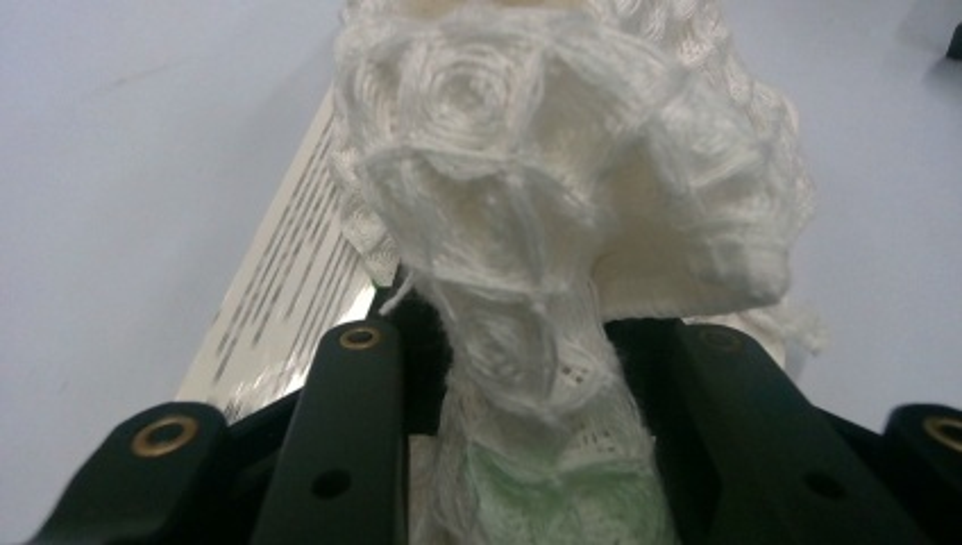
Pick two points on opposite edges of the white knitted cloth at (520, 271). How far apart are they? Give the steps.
Actual size: about 6.9 cm
Edges: (373, 271), (786, 271)
Size in pixels = 786 - 373 = 413 px
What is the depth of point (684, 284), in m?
0.07
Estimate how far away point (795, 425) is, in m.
0.06
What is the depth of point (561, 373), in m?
0.07
